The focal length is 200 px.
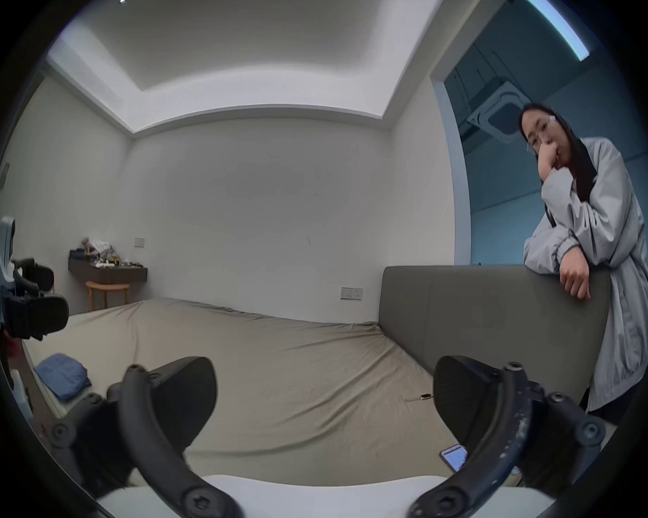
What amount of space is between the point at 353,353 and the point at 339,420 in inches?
21.15

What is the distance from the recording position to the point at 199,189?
1.546 metres

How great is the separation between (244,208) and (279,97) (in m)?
1.213

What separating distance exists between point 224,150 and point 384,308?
201.3 centimetres

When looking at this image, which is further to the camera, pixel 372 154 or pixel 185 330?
pixel 372 154

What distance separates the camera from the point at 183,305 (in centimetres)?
136.3

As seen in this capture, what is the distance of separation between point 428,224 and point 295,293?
1.095 metres

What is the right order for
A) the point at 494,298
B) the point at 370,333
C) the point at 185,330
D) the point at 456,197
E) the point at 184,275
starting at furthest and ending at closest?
the point at 184,275 > the point at 370,333 > the point at 185,330 > the point at 456,197 > the point at 494,298

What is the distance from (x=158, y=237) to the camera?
150.4 centimetres

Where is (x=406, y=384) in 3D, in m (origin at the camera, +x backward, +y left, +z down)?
(-0.657, -0.334, 0.511)

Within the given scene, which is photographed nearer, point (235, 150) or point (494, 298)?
point (494, 298)

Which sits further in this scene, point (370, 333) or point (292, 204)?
point (292, 204)

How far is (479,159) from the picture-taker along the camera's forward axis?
399.7cm

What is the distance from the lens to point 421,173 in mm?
1123

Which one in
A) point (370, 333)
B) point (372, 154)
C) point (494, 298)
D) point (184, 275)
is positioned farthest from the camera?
point (372, 154)

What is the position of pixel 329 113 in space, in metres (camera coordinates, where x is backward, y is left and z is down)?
(-1.550, -0.048, -1.369)

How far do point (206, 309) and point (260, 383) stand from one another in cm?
107.5

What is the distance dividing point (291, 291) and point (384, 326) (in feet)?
2.536

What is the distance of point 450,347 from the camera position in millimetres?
621

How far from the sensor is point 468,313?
0.566 m

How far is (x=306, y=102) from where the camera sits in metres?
1.549

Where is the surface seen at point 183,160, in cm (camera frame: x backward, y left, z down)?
(-154.4, 144.3, -101.9)

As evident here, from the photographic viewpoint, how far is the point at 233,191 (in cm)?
156.6
